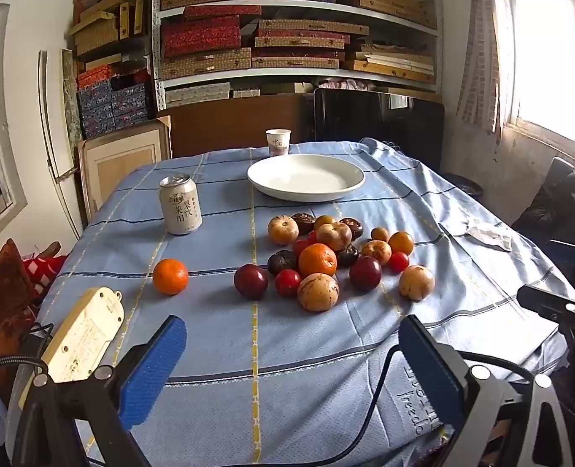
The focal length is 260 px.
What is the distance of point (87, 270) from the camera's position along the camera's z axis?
0.328m

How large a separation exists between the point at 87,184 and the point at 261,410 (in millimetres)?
1718

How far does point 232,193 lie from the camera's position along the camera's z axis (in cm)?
54.5

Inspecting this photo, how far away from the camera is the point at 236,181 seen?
0.605 meters

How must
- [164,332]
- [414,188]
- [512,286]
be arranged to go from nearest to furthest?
[164,332]
[512,286]
[414,188]

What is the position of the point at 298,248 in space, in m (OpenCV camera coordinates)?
(0.015, 0.020, 0.344)

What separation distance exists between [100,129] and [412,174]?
1790mm

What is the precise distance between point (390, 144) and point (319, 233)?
147.6cm

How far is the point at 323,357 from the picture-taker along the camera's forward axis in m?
0.212

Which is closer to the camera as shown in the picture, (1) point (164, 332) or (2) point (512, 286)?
(1) point (164, 332)

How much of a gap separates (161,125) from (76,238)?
91.4 cm

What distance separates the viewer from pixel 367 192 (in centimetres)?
54.9

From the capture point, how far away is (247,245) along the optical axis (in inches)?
15.29

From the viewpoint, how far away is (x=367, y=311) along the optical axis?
26.8cm

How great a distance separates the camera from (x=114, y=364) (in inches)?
8.08

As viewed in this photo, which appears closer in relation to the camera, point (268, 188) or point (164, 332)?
point (164, 332)

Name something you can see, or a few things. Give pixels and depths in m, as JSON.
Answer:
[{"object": "can", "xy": [181, 205], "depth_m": 0.385}, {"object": "central orange", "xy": [318, 260], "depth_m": 0.298}, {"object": "blue tablecloth", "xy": [220, 394], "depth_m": 0.181}]

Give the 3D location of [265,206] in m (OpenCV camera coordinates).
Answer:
(-0.042, -0.052, 0.492)
